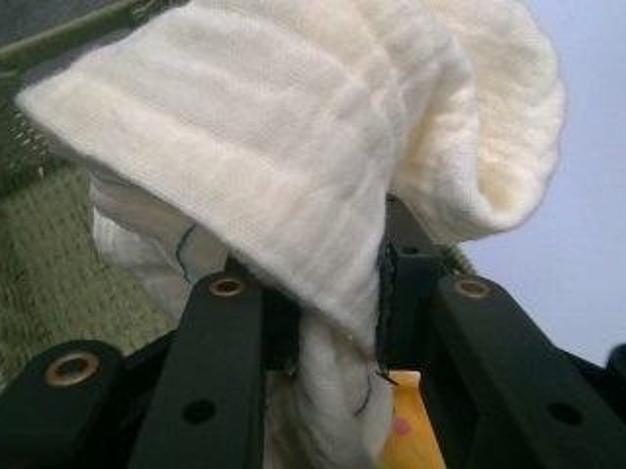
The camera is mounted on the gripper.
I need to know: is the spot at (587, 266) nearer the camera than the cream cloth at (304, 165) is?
no

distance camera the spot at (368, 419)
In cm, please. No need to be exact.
9 cm

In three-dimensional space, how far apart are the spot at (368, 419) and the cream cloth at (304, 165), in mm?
57 mm

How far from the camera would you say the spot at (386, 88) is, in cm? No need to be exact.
9 cm

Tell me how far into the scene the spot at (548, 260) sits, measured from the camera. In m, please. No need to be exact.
0.34 m

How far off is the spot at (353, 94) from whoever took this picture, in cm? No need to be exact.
8 cm

